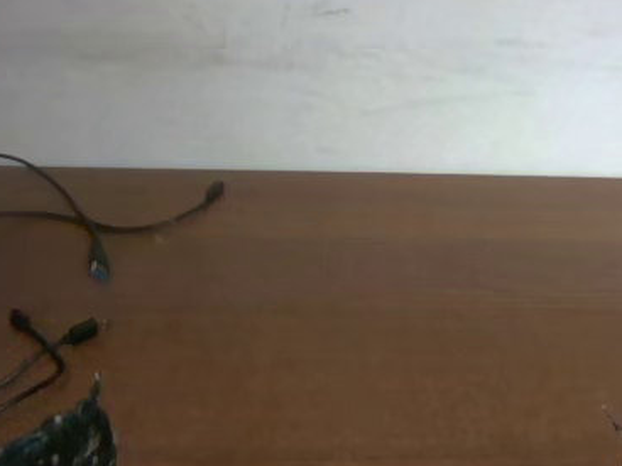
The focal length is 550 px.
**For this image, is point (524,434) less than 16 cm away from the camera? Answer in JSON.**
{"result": false}

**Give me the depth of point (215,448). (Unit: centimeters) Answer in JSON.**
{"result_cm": 30}

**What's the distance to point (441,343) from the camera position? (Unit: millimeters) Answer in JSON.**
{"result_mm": 365}

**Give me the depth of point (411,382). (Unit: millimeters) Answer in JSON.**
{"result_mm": 335}

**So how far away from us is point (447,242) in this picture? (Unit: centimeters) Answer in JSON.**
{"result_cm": 48}

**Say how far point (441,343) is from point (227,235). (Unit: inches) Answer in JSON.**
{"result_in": 9}

